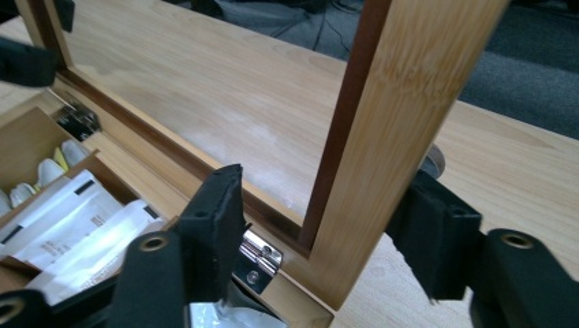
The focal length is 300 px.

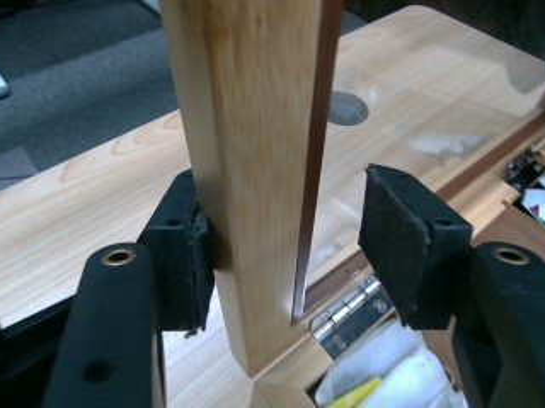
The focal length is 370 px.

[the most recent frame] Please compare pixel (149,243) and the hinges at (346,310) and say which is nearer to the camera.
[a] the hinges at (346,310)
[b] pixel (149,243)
b
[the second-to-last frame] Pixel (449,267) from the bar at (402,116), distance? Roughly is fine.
4 cm.
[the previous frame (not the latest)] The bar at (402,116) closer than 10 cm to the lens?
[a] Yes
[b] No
a
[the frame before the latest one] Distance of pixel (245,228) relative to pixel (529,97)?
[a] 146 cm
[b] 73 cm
a
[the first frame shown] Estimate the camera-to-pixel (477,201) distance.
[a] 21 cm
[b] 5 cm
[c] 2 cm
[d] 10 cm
a
